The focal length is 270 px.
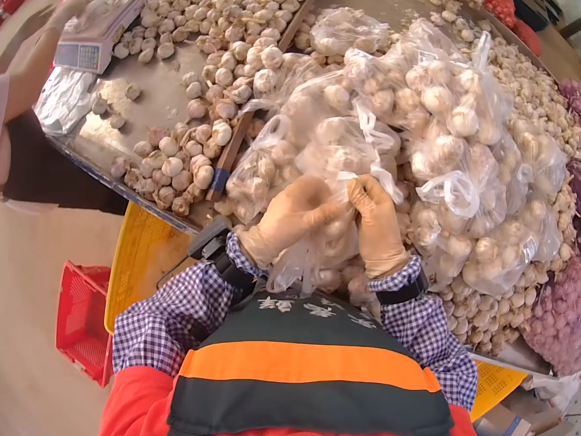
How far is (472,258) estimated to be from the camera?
38.1 cm

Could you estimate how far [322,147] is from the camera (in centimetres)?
43.1

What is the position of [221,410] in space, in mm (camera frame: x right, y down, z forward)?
(-60, 152, 166)

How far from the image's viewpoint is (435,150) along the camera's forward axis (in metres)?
0.35

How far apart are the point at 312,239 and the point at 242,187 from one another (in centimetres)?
17.8

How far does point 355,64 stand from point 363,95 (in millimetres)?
59

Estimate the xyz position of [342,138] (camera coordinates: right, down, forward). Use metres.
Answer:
(0.084, -0.131, 0.413)

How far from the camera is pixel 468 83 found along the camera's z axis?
31.0cm

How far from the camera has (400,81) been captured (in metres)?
0.40

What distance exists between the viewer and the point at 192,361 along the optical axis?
0.21 metres

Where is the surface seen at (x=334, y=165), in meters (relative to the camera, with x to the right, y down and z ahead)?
(0.069, -0.084, 0.412)

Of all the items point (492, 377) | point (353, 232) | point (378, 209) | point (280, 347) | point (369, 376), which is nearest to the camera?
point (369, 376)

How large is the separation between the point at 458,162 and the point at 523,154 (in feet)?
0.62

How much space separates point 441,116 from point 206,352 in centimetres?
45.9

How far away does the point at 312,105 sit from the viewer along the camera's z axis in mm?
427

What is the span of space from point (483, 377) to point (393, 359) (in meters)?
1.12

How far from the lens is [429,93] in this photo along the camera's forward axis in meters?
0.35

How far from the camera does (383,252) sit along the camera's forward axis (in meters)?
0.32

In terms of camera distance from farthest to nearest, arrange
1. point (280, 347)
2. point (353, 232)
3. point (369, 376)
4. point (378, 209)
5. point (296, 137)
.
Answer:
1. point (296, 137)
2. point (353, 232)
3. point (378, 209)
4. point (280, 347)
5. point (369, 376)

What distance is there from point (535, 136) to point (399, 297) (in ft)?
1.37

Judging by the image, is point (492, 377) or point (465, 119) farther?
point (492, 377)

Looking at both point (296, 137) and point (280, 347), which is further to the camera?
point (296, 137)

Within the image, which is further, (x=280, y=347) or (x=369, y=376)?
(x=280, y=347)
